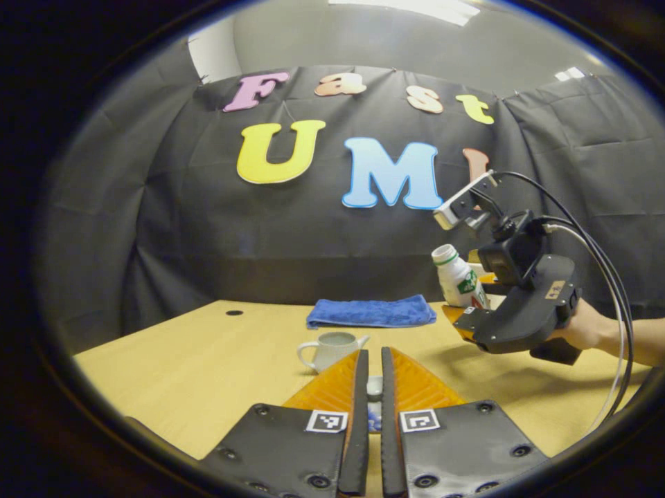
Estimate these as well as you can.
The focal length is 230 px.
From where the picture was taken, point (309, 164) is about 773 mm away.
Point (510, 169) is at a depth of 726 mm.
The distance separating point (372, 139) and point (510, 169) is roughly 679 mm.
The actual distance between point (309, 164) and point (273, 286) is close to 521 mm.
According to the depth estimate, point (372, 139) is 773 mm from the camera.
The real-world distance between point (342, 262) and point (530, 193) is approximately 935 mm.
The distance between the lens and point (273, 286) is 783 mm.
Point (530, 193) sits 679 mm from the camera.
